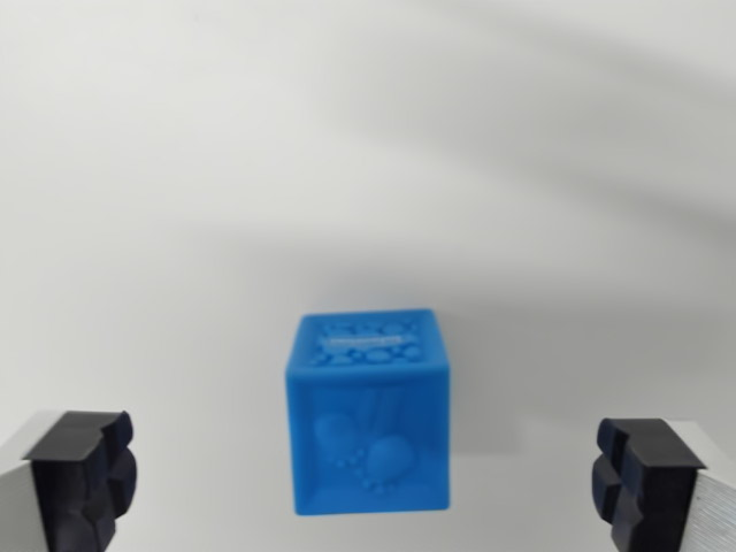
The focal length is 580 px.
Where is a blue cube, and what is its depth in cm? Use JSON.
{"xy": [366, 373], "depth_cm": 18.0}
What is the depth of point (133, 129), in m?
0.210
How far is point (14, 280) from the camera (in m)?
0.225
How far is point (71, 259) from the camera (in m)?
0.223
